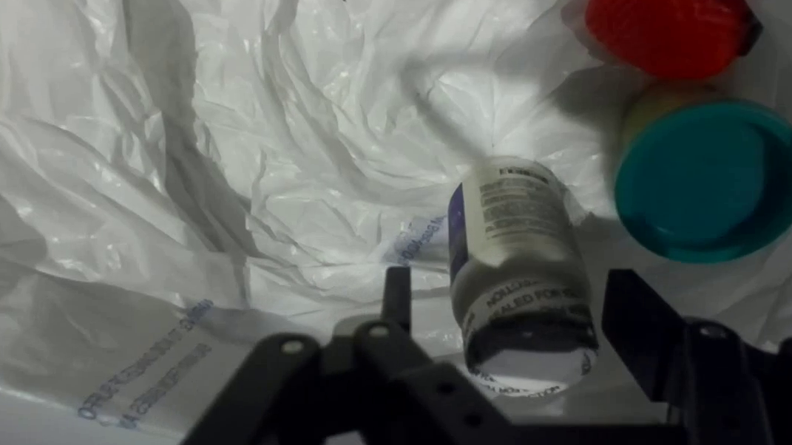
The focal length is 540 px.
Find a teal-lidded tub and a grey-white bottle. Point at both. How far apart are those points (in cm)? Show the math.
Teal-lidded tub: at (711, 177), depth ≈ 15.9 cm
Grey-white bottle: at (520, 250), depth ≈ 17.3 cm
Gap in the image plane ≈ 5.8 cm
Depth gap = 17.3 - 15.9 = 1.4 cm
Straight-line distance = √(gap in the image plane² + depth gap²) = √(5.8² + 1.4²) = 6.0 cm
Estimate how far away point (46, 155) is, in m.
0.205
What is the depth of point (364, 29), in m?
0.202
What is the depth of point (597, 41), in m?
0.190
